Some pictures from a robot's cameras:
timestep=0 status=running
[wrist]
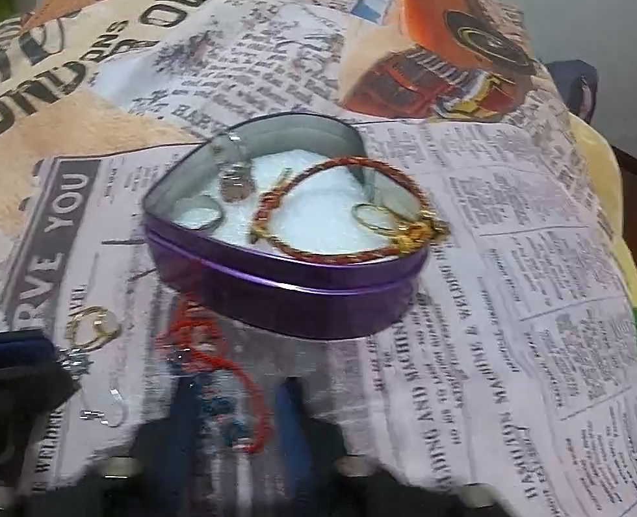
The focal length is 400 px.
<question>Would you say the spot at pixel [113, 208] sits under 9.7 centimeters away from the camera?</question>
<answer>no</answer>
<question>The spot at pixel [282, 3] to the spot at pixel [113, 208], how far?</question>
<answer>21.9 centimeters</answer>
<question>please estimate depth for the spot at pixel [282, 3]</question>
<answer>27.2 centimeters</answer>
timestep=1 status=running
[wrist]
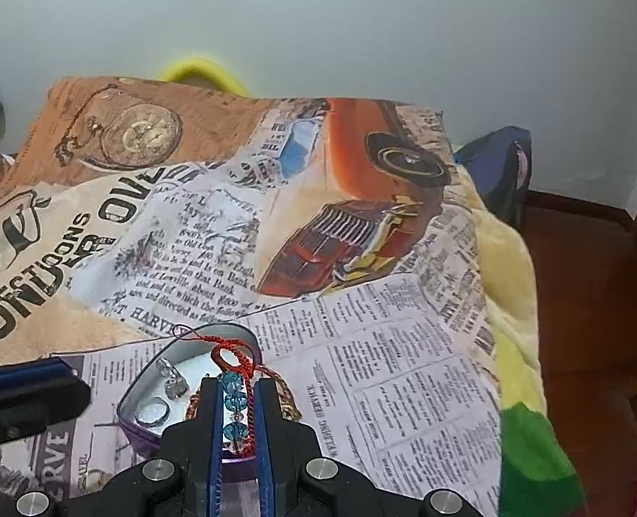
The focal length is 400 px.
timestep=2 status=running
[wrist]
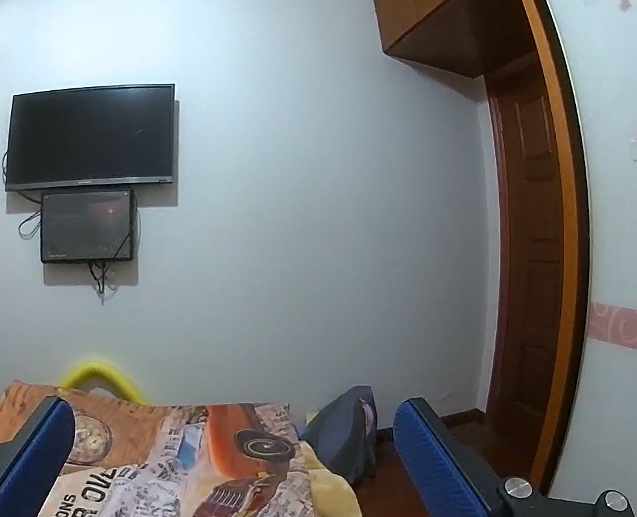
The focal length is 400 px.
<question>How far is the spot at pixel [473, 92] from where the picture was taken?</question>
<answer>215.8 centimeters</answer>
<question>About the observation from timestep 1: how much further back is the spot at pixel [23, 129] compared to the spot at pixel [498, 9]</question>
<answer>19.2 centimeters</answer>
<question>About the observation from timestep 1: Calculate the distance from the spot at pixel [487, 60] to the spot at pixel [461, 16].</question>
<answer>19.0 centimeters</answer>
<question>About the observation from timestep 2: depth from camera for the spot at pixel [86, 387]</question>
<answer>139.8 centimeters</answer>
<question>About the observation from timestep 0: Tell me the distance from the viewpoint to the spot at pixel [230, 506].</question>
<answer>9.1 centimeters</answer>
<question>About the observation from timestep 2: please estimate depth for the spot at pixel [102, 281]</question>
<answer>145.9 centimeters</answer>
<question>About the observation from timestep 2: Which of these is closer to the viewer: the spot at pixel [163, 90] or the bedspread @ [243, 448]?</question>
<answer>the bedspread @ [243, 448]</answer>
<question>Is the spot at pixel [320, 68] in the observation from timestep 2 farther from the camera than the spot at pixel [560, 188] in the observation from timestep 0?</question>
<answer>yes</answer>
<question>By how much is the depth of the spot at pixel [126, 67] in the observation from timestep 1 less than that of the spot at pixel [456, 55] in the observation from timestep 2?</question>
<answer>63.5 centimeters</answer>
